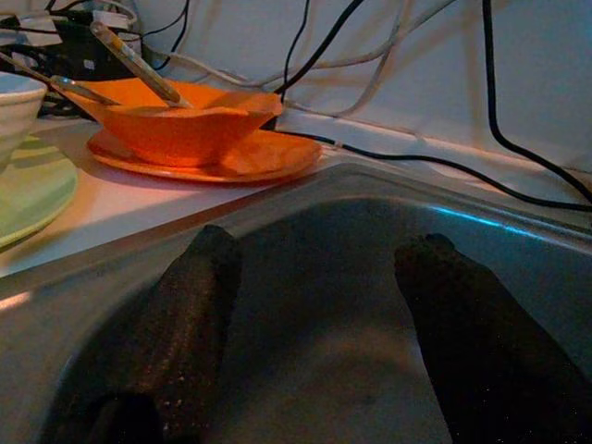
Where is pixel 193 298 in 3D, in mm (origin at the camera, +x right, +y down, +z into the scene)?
(-19, 15, 69)

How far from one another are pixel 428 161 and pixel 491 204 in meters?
0.097

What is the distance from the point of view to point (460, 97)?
398 mm

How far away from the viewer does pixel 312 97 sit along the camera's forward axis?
1.608 ft

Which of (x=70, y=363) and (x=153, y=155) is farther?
(x=153, y=155)

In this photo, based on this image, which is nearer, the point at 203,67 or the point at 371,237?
the point at 371,237

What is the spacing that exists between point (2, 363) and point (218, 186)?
0.661 feet

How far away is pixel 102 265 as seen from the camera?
7.22 inches

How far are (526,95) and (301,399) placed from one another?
353 millimetres

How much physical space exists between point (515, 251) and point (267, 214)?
216mm

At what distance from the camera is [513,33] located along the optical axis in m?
0.344

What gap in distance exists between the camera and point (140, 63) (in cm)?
19.8

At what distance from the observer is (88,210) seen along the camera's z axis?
237 millimetres

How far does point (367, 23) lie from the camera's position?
41.4cm

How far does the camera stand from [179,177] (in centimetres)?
28.5

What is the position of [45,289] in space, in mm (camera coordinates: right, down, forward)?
(-109, 31, 161)

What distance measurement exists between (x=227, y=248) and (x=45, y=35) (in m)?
0.645

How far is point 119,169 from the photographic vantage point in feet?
1.016

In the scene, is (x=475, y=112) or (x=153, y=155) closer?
(x=153, y=155)

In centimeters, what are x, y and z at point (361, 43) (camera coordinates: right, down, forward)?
(7.5, -20.3, 42.7)

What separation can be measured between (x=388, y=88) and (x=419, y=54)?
0.159 ft

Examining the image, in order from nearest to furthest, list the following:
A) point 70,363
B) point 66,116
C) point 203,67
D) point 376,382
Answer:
point 70,363, point 376,382, point 66,116, point 203,67

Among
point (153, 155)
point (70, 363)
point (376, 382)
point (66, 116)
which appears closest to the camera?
point (70, 363)
